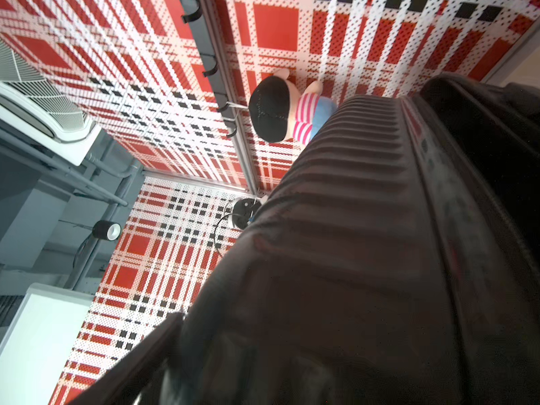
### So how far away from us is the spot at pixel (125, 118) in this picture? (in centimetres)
Measured from the camera, the spot at pixel (125, 118) is 70.0 cm away.

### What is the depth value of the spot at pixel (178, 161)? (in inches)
From the viewpoint of this photo, the spot at pixel (178, 161) is 34.1 in away.

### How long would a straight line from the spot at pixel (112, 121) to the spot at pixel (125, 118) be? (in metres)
The direct distance between the spot at pixel (112, 121) and the spot at pixel (125, 118) works out to 0.062 m.

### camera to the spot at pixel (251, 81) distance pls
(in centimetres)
The camera is separated from the spot at pixel (251, 81) by 46.6 cm.

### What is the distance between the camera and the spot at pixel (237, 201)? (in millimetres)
The depth of the spot at pixel (237, 201) is 905 mm.

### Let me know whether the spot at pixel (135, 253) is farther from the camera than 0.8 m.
yep

